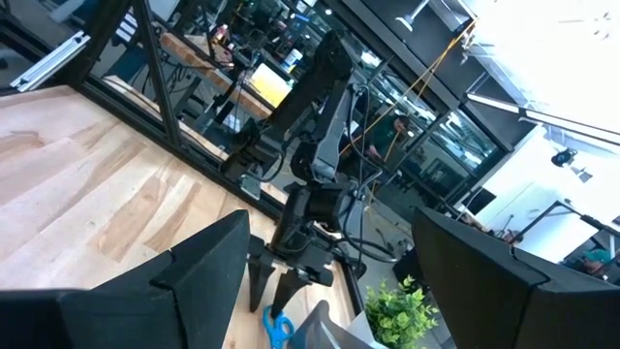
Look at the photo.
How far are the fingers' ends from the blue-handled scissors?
43.1 centimeters, roughly.
